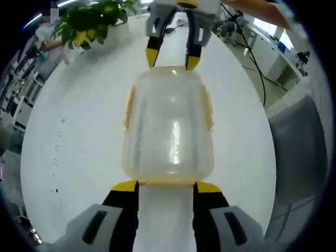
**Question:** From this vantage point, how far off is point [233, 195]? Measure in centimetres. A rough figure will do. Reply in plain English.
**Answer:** About 16 cm.

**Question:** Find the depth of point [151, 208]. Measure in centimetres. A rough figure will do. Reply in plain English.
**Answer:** Its depth is about 16 cm.

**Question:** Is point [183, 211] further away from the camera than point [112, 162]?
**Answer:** no

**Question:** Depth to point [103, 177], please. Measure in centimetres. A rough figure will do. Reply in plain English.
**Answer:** 18 cm, roughly.

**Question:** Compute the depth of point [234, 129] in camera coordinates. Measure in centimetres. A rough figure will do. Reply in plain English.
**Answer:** I'd say 21 cm.

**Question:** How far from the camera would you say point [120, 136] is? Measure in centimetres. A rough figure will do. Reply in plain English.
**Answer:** Somewhere near 21 cm.

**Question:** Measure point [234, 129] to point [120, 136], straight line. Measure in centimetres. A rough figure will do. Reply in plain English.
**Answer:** 24 cm or so.

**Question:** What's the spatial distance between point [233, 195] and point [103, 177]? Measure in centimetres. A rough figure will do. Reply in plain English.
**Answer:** Straight line: 26 cm.

